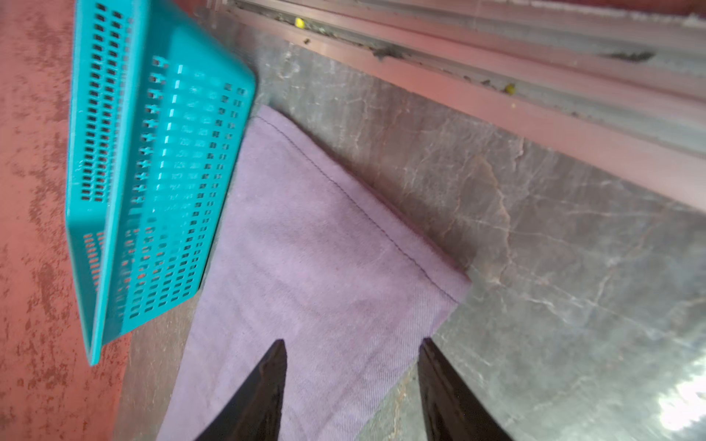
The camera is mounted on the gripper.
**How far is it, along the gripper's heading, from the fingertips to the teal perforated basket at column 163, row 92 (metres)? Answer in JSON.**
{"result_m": 0.137}

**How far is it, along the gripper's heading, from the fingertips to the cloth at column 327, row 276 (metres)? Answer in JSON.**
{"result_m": 0.089}

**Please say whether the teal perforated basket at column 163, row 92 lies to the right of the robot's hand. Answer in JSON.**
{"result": false}

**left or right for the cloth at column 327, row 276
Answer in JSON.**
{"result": "left"}

